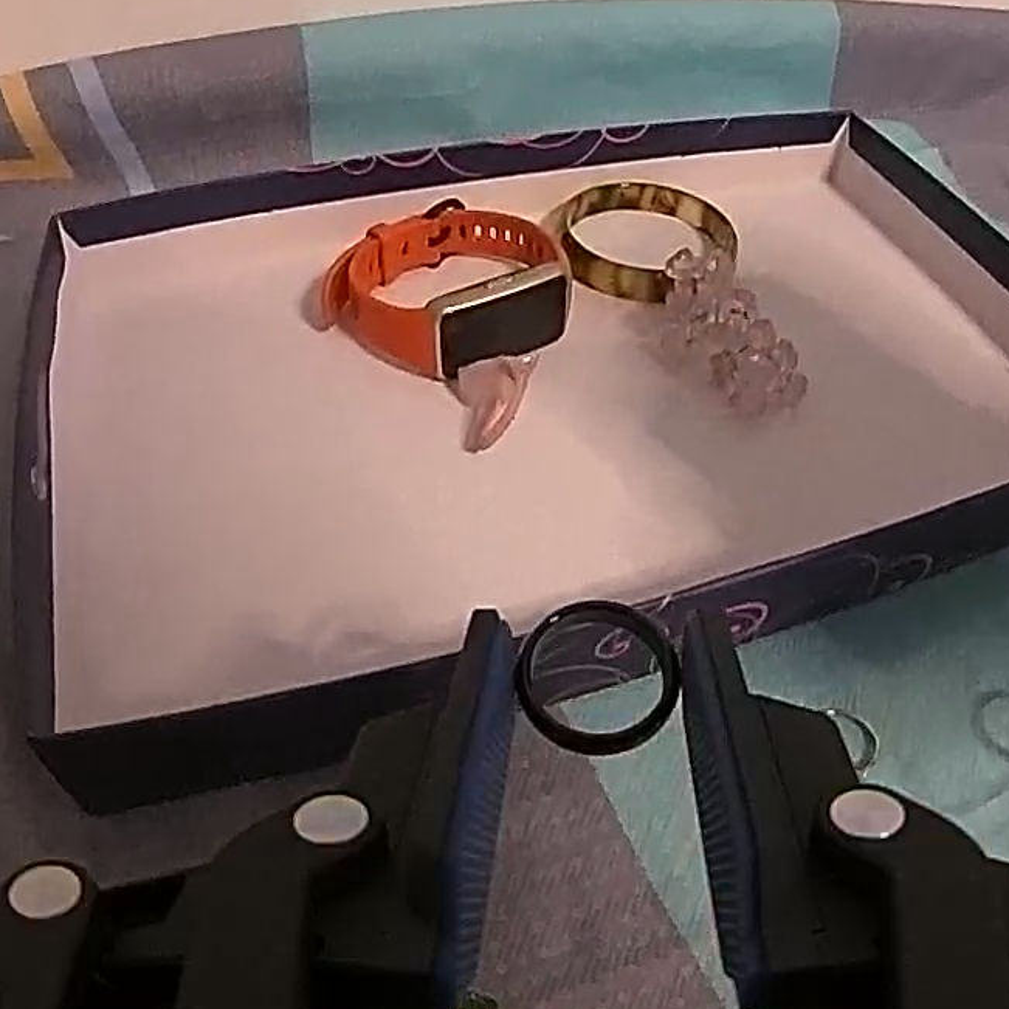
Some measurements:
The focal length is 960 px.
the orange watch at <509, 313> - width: 0.070 metres
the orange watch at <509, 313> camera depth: 0.262 metres
